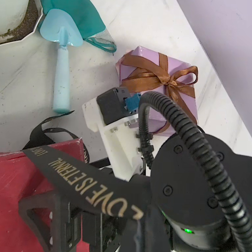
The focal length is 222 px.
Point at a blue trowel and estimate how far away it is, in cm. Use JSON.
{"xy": [60, 77], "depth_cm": 36.1}
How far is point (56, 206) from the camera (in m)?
0.185
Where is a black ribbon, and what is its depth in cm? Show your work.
Pixel: (89, 186)
Opposite edges: (75, 205), (91, 166)
Span in the image = sqrt((91 - 75)**2 + (205 - 166)**2) = 42 px
True span ~ 2.8 cm
Depth = focal length * true span / span in the image = 222 * 2.8 / 42 = 14.8 cm
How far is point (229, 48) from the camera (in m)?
0.662
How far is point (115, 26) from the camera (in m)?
0.498
